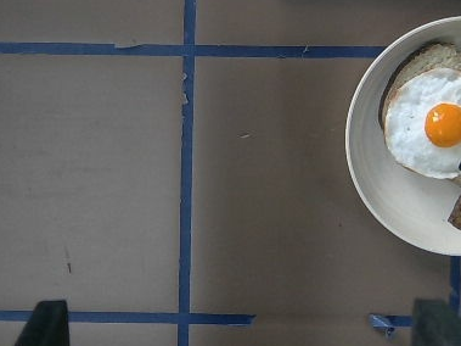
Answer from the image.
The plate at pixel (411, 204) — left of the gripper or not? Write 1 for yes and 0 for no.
0
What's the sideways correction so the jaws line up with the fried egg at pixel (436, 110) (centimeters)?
right: 18.4
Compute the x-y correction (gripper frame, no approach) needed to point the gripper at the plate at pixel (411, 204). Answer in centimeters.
right: 17.6 / down: 6.0
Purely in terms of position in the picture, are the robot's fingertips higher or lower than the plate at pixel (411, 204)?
lower
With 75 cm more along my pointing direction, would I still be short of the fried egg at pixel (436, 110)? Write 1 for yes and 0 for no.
0
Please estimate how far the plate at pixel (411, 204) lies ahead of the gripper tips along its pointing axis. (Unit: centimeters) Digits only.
32.6
